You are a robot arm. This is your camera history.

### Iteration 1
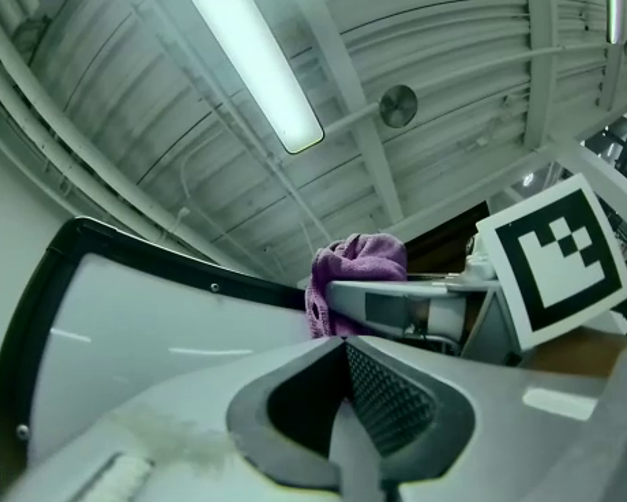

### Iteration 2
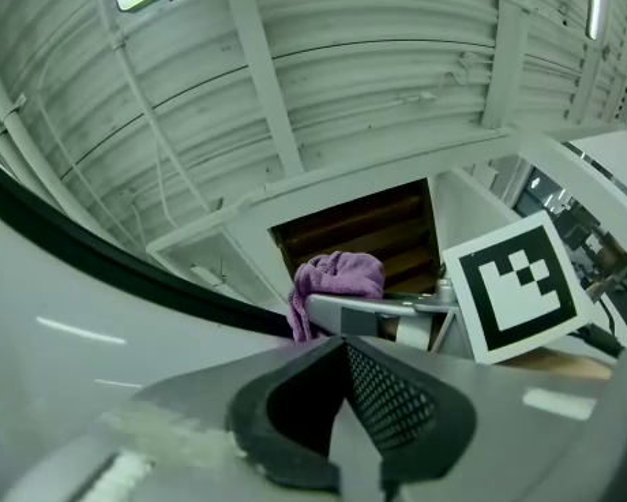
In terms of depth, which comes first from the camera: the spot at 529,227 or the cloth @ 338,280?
the spot at 529,227
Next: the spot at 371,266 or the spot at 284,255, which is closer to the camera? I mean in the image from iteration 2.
the spot at 371,266
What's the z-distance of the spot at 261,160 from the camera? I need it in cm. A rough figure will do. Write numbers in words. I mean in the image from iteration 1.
one hundred twenty-two centimetres
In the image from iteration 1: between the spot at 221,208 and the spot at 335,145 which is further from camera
the spot at 221,208
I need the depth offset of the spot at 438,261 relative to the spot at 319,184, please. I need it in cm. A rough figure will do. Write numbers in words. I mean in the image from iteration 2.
forty-six centimetres
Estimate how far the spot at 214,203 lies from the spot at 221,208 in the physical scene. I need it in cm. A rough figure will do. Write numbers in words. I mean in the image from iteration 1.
six centimetres
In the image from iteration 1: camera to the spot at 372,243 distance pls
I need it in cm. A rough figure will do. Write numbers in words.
seventeen centimetres
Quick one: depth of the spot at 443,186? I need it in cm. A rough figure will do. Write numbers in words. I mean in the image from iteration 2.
one hundred forty-one centimetres
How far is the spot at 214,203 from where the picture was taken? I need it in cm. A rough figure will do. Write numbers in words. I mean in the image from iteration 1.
one hundred forty-two centimetres
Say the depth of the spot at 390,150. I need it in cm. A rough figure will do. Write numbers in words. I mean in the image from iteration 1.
one hundred thirty centimetres
